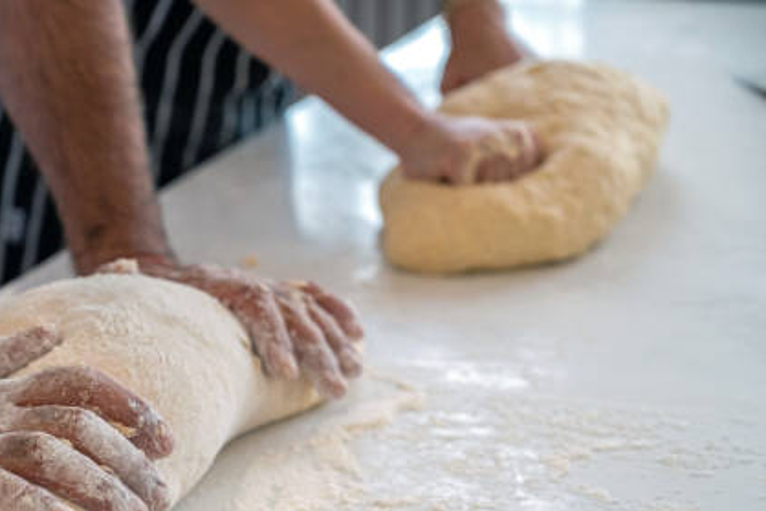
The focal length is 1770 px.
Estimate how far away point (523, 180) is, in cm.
136.4
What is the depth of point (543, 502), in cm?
103.4
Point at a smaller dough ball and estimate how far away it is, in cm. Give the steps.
Position in the image: (548, 196)
Edge pixels: (394, 262), (658, 94)
Apparent span = sqrt((658 - 394)^2 + (262 - 94)^2) = 313 px
Actual span: about 24.0 cm
Depth = focal length * actual span / apparent span = 1770 * 24.0 / 313 = 135.7 cm
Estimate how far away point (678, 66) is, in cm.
176.4
